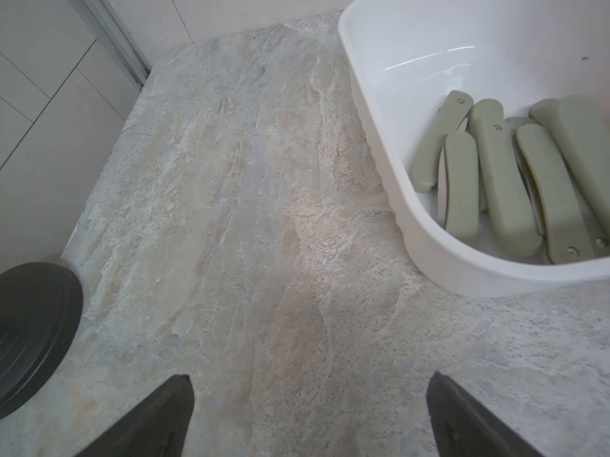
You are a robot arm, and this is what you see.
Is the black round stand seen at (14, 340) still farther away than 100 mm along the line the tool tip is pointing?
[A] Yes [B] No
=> B
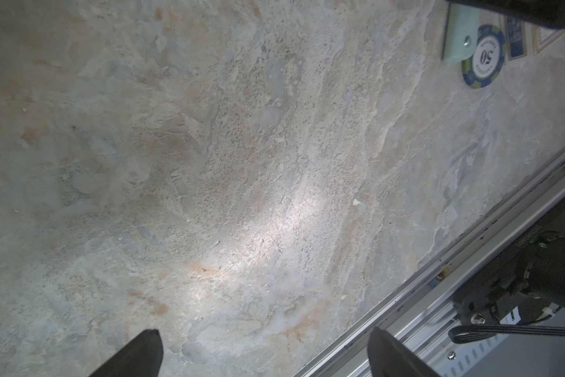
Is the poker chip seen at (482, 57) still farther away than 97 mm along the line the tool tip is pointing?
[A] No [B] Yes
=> B
